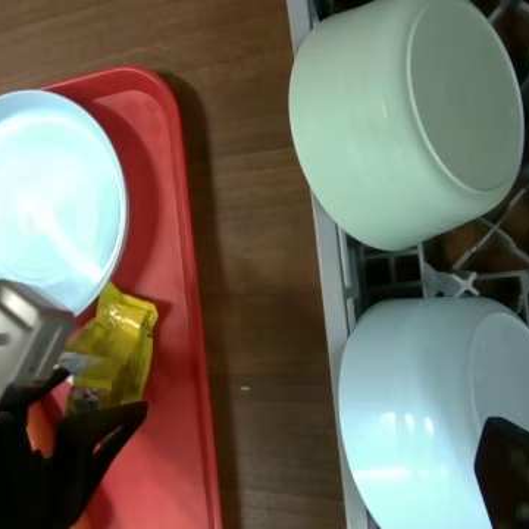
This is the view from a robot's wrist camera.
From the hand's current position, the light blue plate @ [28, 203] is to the left.
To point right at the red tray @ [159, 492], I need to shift 66 mm left and 224 mm down.
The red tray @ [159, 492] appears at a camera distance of 345 mm.
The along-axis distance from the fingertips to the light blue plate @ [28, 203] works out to 289 mm.
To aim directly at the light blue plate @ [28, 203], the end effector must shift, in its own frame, down.
